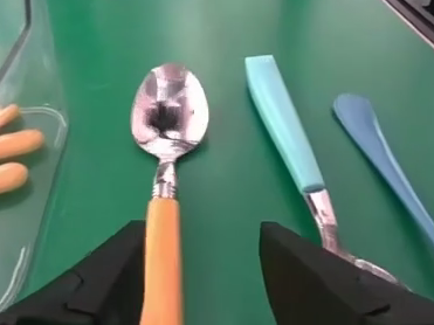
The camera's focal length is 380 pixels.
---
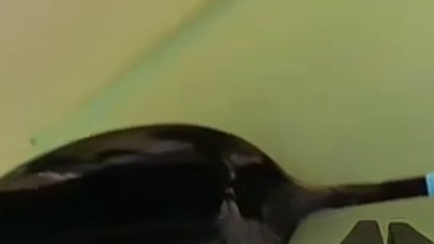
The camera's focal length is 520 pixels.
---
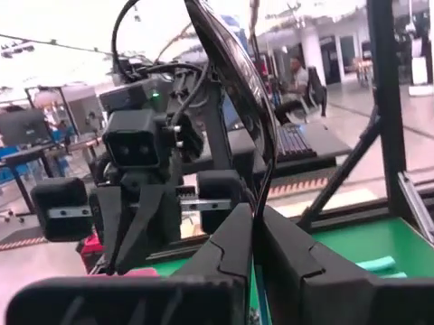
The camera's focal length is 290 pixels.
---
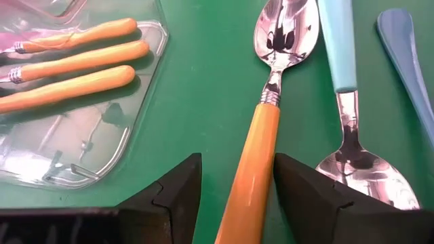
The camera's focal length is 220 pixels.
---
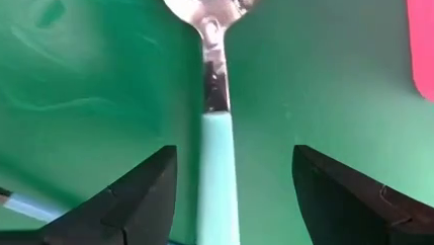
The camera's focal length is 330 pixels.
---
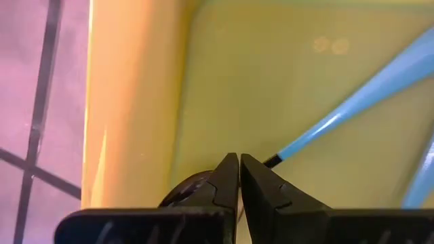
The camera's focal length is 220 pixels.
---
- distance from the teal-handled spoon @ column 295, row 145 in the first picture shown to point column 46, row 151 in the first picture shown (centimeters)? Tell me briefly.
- Around 12.8 centimetres, point to point.
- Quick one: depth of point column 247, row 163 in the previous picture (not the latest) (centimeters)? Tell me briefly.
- Estimated at 13.5 centimetres.
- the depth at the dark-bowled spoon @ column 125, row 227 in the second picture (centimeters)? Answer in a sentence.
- That's 11.1 centimetres.
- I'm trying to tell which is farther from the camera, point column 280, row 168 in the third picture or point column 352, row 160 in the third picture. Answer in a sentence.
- My answer is point column 280, row 168 in the third picture.
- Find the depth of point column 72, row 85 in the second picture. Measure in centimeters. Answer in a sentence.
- That's 13.3 centimetres.
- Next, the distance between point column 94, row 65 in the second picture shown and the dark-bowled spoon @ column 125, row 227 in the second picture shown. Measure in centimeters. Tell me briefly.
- About 4.1 centimetres.
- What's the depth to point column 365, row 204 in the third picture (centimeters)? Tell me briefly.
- Somewhere near 69.6 centimetres.
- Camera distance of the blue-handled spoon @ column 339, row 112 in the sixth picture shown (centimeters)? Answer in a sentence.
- It's about 11.5 centimetres away.
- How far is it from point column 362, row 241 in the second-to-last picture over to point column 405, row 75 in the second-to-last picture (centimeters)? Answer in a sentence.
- I get 9.4 centimetres.
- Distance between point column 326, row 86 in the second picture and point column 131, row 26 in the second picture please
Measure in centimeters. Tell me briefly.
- 4.7 centimetres
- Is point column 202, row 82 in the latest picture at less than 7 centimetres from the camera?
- no
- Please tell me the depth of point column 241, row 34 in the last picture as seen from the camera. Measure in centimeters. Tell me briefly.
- Approximately 12.1 centimetres.
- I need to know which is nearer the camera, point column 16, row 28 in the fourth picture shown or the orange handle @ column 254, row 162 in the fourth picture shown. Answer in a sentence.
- It looks like the orange handle @ column 254, row 162 in the fourth picture shown is nearer.
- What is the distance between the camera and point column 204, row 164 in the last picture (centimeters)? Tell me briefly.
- Depth: 13.9 centimetres.
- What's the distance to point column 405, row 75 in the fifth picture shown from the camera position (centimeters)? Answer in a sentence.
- I'd estimate 13.9 centimetres.
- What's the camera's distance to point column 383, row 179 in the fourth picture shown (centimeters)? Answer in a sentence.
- Point column 383, row 179 in the fourth picture shown sits about 9.2 centimetres away.
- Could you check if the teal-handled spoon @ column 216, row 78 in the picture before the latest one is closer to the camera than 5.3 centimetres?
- no
